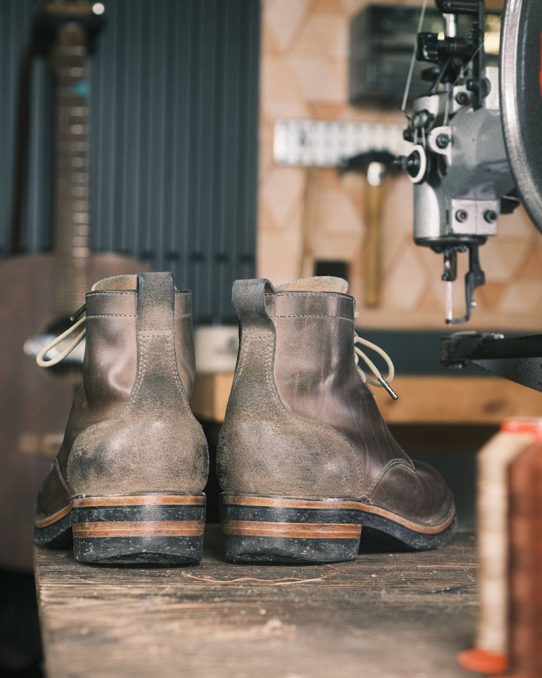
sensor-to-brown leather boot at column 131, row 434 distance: 28.5 inches
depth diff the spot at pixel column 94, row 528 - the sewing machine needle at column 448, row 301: -12.5 inches
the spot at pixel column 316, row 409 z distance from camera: 29.5 inches
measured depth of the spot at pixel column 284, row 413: 29.1 inches
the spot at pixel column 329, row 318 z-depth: 29.9 inches
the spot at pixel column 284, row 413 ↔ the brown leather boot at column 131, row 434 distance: 3.4 inches
